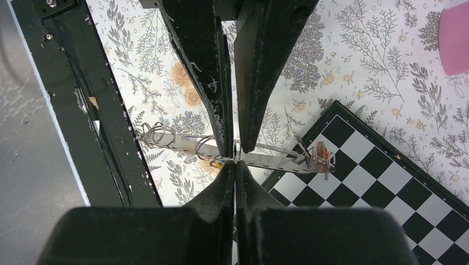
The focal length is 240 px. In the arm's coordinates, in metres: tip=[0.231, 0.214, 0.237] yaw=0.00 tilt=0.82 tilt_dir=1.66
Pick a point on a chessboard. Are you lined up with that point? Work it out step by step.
Chessboard: pixel (376, 179)
Going straight down, the gripper lands at: (251, 138)
Gap right in the picture: about 0.183 m
Gap up in the picture: about -0.060 m
Picture right, in the arm's axes = (cos(yaw), sin(yaw)) = (cos(0.00), sin(0.00)) = (1.000, 0.000)
Picture up, in the arm's axes = (-sin(yaw), cos(yaw)) = (0.000, 1.000)
Move = gap right * picture right + gap up * picture up = 0.183 * (1.000, 0.000) + (-0.060) * (0.000, 1.000) = (0.183, -0.060) m
Target = tip + move = (0.231, 0.214) + (0.183, -0.060) = (0.414, 0.154) m
Length of the move = sqrt(0.183^2 + (-0.060)^2) = 0.193 m
Lined up (within 0.02 m)? 0.193 >= 0.02, so no
